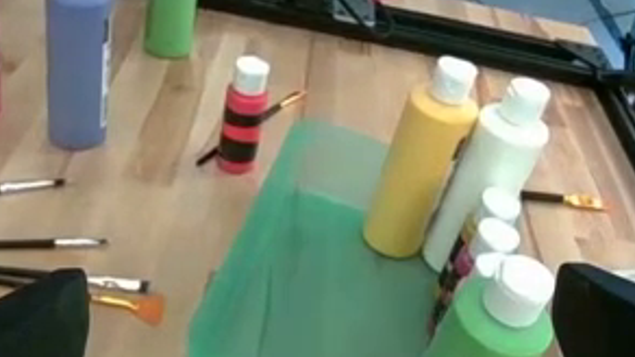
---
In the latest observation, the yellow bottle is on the right.
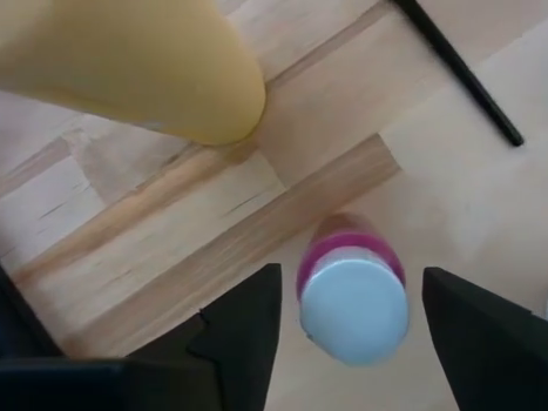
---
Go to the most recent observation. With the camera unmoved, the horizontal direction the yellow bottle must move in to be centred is right.
